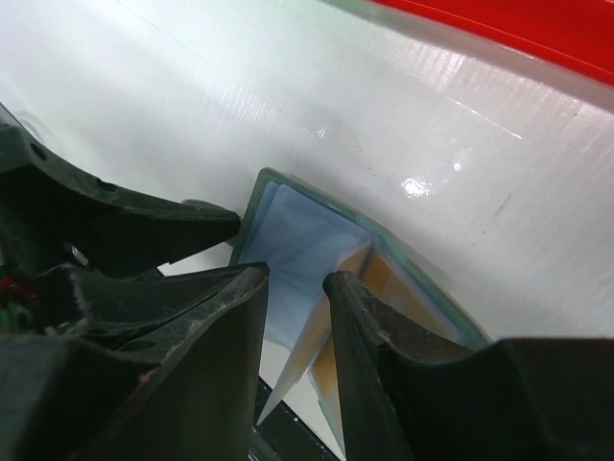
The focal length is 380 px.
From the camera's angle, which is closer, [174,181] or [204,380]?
[204,380]

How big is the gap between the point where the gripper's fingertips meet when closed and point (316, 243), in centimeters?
5.9

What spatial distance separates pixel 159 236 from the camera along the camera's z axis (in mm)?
190

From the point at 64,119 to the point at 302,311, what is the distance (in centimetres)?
28.7

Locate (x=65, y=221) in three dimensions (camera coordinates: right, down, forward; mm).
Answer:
(-97, -2, 151)

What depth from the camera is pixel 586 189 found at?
144mm

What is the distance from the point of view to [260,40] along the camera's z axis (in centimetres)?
21.0

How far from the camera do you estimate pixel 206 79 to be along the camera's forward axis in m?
0.237

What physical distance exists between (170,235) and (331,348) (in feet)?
0.354

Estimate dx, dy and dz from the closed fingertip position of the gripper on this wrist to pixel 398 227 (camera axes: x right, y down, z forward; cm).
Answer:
(5.0, -1.9, 3.9)

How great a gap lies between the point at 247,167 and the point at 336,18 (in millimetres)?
97

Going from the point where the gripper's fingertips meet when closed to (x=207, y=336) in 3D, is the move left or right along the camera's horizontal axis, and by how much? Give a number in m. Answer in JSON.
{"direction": "left", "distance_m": 0.017}

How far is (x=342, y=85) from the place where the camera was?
18.9 centimetres

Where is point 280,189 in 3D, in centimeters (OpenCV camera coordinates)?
(-1.4, -2.1, 21.3)

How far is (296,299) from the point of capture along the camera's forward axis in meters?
0.220

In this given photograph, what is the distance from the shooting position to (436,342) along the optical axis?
0.240 feet

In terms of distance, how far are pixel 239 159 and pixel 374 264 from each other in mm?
107

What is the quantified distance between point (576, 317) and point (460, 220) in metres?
0.061

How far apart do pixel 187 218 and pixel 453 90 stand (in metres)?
0.140

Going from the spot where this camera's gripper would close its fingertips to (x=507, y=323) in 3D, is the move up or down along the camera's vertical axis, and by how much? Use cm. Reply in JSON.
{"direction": "down", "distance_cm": 2.5}

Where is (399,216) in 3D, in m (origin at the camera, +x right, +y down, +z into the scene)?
(0.047, -0.005, 0.187)

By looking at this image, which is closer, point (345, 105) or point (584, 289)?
point (584, 289)

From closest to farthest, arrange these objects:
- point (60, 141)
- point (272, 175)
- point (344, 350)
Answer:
point (344, 350) → point (272, 175) → point (60, 141)

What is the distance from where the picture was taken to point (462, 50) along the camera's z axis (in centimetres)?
15.7

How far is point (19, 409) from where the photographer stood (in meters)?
0.029

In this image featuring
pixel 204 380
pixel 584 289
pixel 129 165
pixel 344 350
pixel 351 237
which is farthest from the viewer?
pixel 129 165

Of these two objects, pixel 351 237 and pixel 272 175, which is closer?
pixel 351 237
